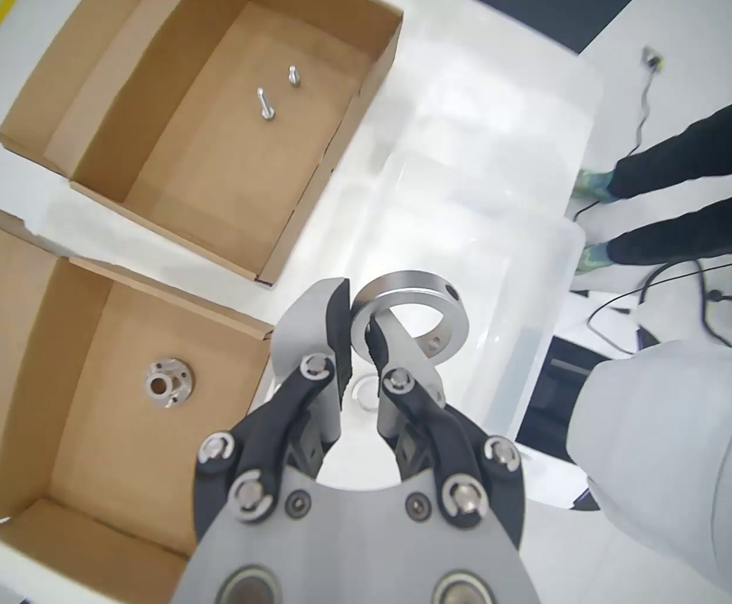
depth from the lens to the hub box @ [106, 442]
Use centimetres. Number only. 30.1
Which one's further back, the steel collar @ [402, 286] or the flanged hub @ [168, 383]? flanged hub
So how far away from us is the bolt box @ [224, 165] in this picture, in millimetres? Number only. 326
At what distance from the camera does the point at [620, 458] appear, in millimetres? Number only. 275
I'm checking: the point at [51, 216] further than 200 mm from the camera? yep
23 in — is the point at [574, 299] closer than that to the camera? nope
